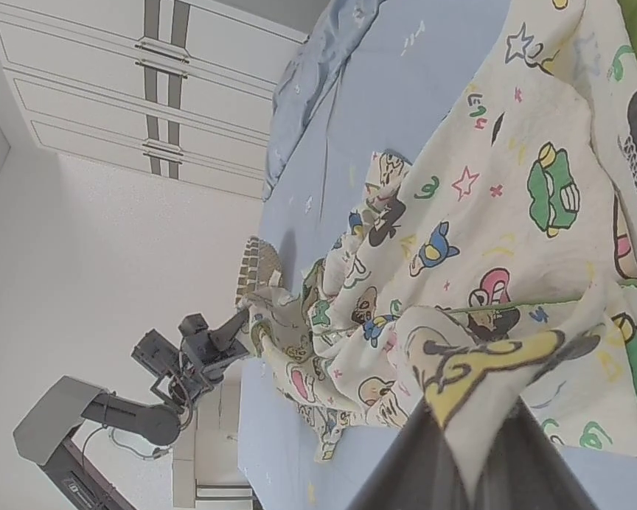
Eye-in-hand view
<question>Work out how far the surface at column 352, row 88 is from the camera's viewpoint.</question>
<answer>0.634 m</answer>
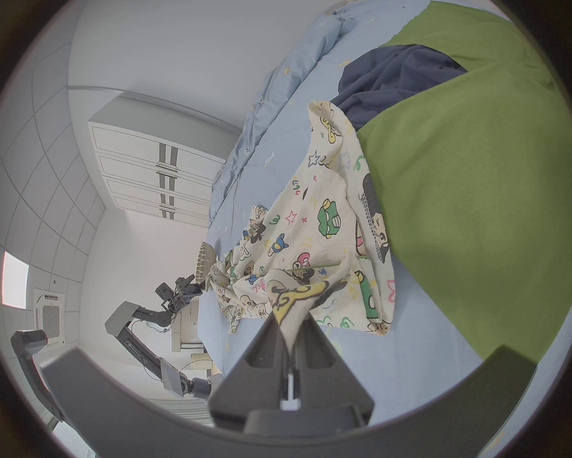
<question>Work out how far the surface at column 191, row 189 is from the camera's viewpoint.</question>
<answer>1.605 m</answer>
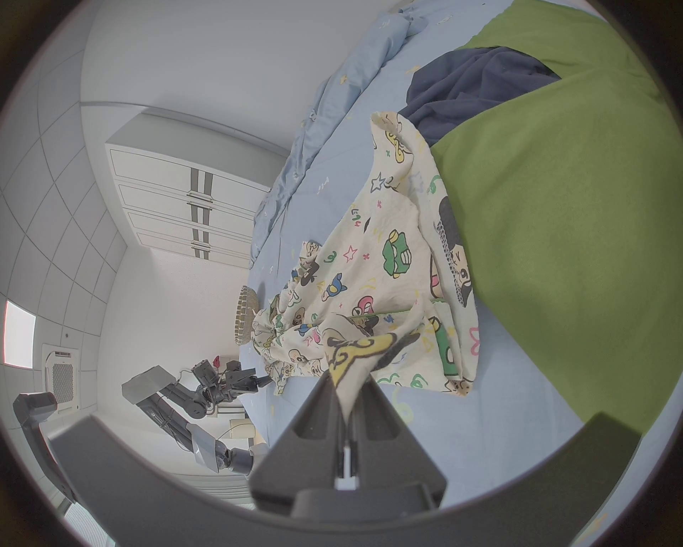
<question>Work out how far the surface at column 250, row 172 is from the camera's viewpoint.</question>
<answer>1.241 m</answer>
